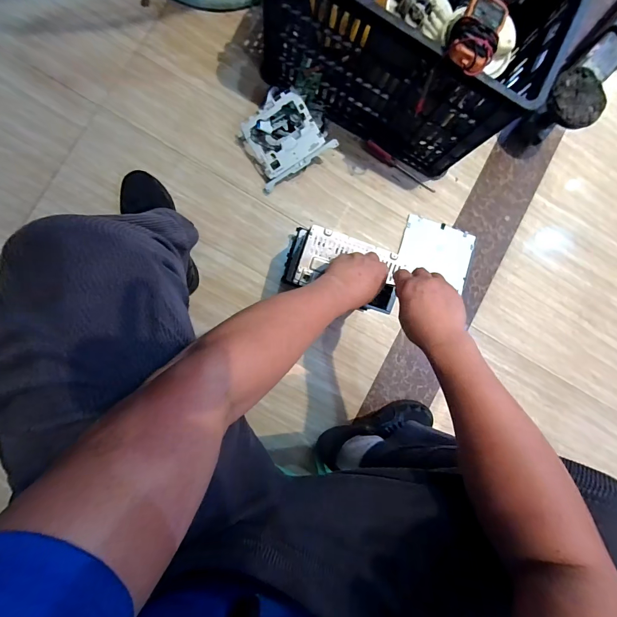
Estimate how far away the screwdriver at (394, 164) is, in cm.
78.3
